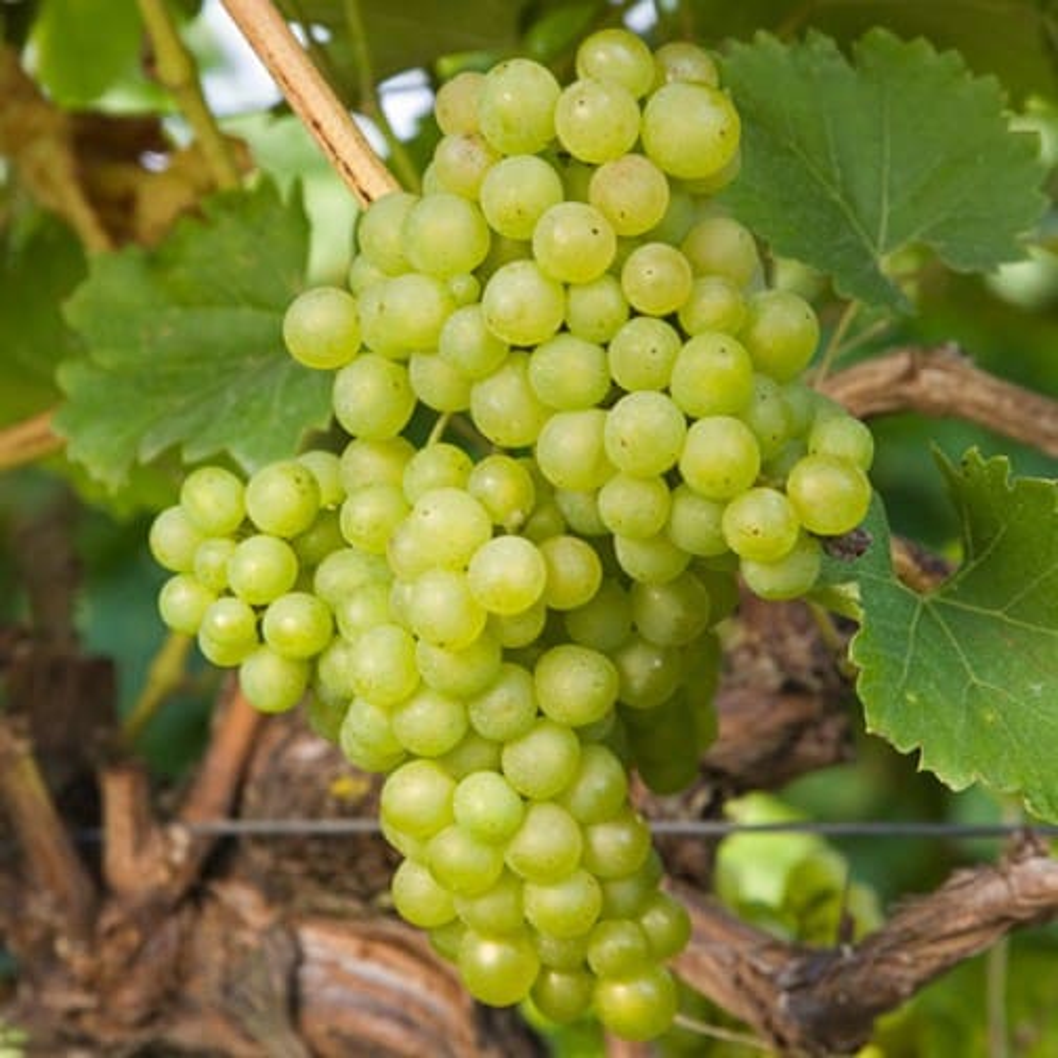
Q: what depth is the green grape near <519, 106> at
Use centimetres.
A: 53.2 centimetres
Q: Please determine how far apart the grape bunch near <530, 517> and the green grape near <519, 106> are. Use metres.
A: 0.073 metres
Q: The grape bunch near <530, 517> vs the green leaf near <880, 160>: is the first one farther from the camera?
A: no
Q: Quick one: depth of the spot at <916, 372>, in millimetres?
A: 750 millimetres
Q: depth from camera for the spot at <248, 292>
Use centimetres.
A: 74.3 centimetres
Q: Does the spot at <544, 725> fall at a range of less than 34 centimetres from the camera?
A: no
